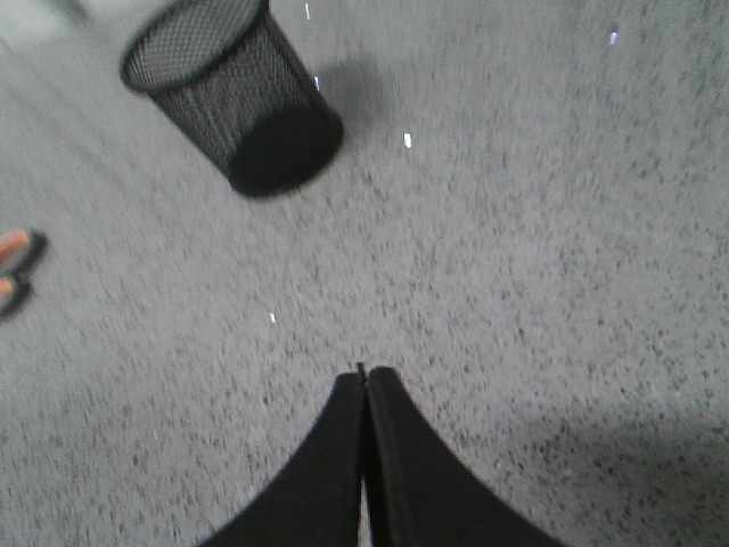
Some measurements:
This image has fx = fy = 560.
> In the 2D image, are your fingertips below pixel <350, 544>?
No
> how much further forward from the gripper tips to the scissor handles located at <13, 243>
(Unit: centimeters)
29.8 cm
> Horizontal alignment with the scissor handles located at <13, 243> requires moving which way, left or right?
Left
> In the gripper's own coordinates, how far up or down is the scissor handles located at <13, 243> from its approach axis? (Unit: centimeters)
6.2 cm down
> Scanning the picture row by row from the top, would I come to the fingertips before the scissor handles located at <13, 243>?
No
